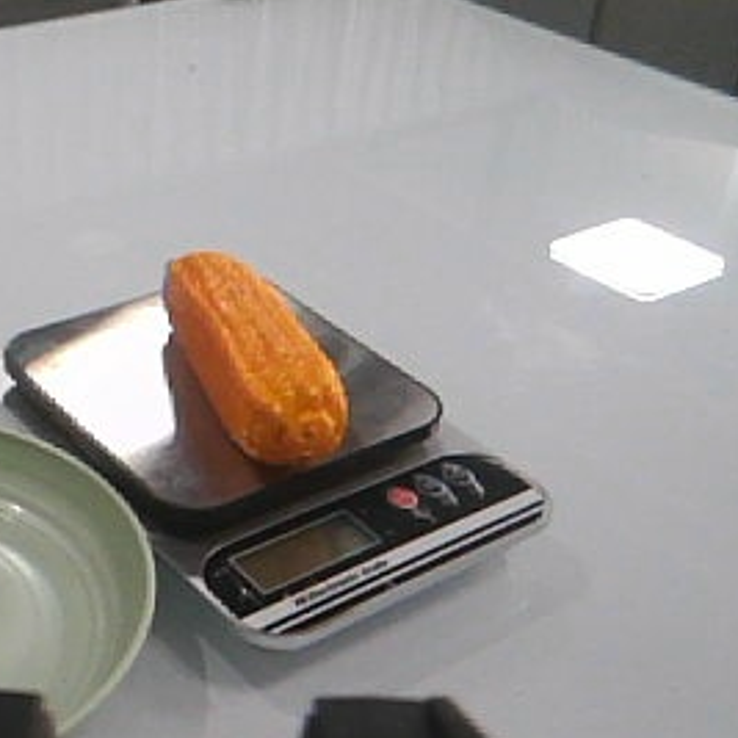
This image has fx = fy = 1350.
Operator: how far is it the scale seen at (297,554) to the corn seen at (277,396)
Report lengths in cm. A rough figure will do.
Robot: Around 6 cm
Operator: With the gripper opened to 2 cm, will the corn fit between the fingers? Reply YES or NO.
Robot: NO
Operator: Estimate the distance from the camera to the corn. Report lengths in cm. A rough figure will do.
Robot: Around 47 cm
